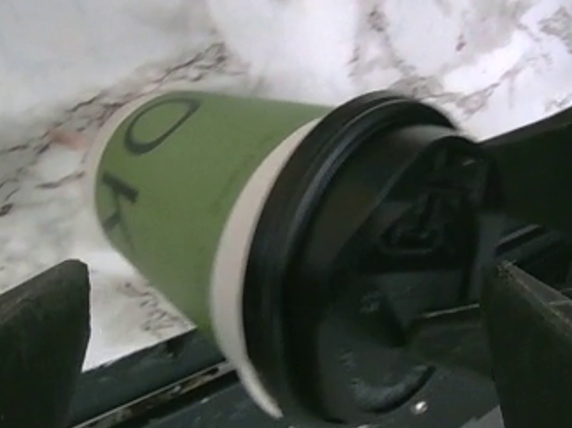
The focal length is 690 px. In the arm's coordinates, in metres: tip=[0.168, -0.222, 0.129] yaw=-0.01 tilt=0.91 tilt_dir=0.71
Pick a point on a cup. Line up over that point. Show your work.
Cup: pixel (209, 220)
Where the gripper would land: (257, 263)
Error right in the picture ≈ 0.002 m
Error up in the picture ≈ 0.004 m
Picture right, in the arm's axes = (cos(yaw), sin(yaw)) = (cos(-0.01), sin(-0.01)) = (1.000, -0.010)
Picture up, in the arm's axes = (-sin(yaw), cos(yaw)) = (0.010, 1.000)
Move = error right * picture right + error up * picture up = 0.002 * (1.000, -0.010) + 0.004 * (0.010, 1.000) = (0.002, 0.004) m
Goal = tip + move = (0.168, -0.222) + (0.002, 0.004) = (0.170, -0.218) m
Distance to move = sqrt(0.002^2 + 0.004^2) = 0.004 m
Lined up before moving (within 0.02 m)? 0.004 < 0.02, so yes
